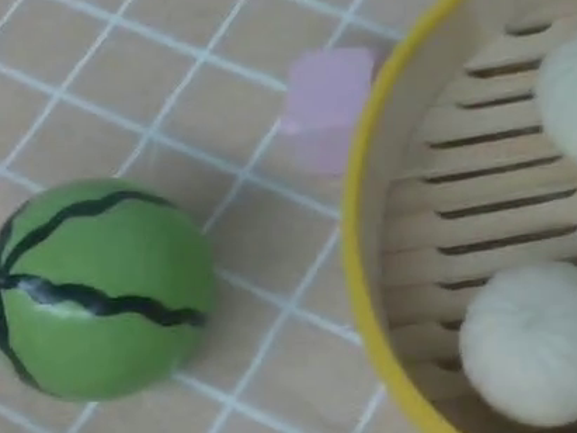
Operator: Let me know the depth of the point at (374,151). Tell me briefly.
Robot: Around 431 millimetres.
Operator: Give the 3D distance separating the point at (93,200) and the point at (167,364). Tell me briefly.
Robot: ~62 millimetres
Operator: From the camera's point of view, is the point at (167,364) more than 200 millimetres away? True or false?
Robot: true
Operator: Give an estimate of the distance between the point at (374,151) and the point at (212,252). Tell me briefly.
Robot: Close to 108 millimetres.
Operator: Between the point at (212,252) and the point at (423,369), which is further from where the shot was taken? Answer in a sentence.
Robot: The more distant is the point at (212,252).
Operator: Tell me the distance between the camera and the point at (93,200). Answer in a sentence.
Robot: I'd estimate 455 millimetres.
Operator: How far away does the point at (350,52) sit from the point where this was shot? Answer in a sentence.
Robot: It's roughly 485 millimetres from the lens.
